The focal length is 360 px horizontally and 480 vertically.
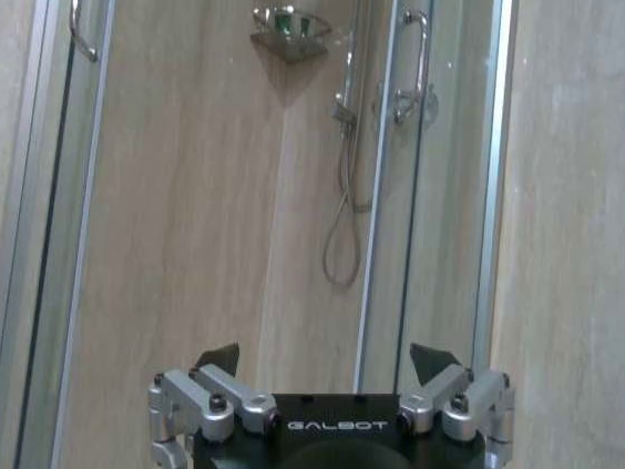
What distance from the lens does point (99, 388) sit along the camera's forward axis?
42.10 inches

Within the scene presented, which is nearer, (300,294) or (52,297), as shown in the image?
(52,297)

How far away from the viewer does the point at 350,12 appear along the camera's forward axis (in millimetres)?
1353

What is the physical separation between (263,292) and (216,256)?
241 millimetres

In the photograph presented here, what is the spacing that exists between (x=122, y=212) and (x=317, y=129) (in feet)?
2.364

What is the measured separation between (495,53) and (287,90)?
859 millimetres

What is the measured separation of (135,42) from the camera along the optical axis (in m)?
1.115

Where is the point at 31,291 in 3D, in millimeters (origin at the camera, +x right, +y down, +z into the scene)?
(-675, 102, 854)

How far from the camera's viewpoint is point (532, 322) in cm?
84.2

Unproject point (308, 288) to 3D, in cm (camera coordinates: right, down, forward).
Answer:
(-1.7, 14.7, 131.7)

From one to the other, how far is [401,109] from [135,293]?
3.019 ft

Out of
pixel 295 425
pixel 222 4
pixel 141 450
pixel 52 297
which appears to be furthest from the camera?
pixel 222 4

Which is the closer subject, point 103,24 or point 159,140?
point 103,24

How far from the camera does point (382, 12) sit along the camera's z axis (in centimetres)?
123.7

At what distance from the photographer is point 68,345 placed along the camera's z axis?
1.937ft

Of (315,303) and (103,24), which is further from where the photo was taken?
(315,303)

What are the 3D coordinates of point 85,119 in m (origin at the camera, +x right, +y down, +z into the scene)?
(-0.414, -0.158, 0.652)

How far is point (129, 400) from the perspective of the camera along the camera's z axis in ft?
3.718

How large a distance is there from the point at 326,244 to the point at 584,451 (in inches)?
31.59

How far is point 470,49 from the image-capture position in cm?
97.6

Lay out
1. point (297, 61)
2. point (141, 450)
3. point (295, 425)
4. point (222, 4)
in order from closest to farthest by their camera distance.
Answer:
point (295, 425), point (141, 450), point (222, 4), point (297, 61)

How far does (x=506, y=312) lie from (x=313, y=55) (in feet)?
3.314

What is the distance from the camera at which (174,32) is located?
1202 mm
